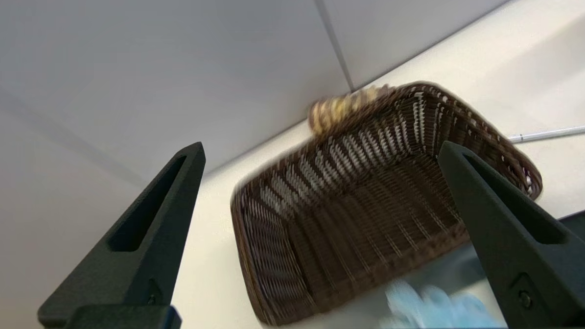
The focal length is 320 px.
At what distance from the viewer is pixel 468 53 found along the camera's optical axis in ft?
1.668

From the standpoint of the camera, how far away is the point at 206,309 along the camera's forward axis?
1.490 ft

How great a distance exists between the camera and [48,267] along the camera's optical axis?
2.072ft

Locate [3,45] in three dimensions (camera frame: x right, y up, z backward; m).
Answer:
(-0.339, 0.140, -0.380)

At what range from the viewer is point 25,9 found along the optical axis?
1.198 ft

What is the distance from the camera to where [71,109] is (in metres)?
0.451

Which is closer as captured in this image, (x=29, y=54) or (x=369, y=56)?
(x=29, y=54)

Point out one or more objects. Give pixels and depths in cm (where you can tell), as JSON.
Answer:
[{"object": "bread", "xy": [336, 110]}, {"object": "basket", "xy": [327, 154], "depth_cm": 42.5}]

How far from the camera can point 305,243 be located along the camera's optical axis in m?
0.434

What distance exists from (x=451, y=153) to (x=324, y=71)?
45.5 cm

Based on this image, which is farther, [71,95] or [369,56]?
[369,56]

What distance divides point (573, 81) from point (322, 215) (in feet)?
1.267

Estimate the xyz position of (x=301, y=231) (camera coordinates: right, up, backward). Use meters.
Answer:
(0.013, -0.094, -0.446)

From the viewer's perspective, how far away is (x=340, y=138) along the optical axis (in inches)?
16.44

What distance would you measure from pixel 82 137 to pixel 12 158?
10.0cm

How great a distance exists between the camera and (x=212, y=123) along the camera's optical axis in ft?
1.773

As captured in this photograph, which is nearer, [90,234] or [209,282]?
[209,282]

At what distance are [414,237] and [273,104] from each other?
1.037 ft
